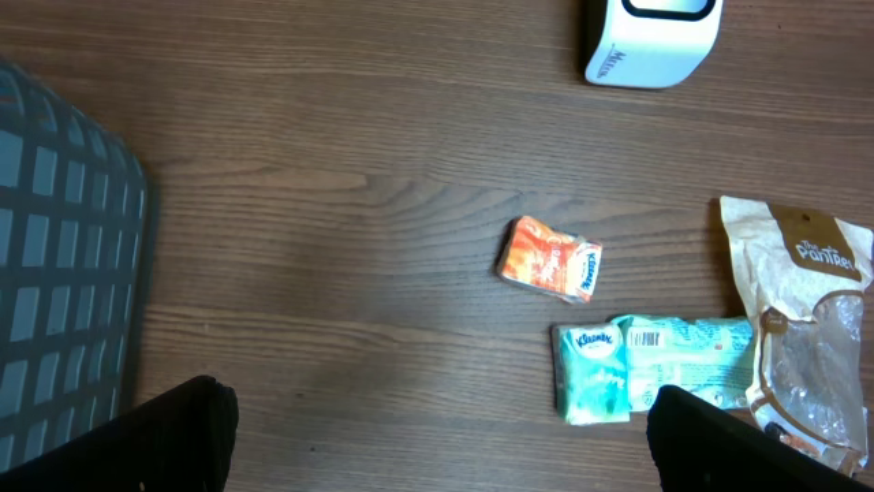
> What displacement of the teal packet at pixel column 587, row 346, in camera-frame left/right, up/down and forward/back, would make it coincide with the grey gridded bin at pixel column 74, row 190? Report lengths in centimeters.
31.8 centimeters to the left, 10.9 centimeters up, 10.3 centimeters back
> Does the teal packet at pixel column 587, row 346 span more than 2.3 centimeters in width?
Yep
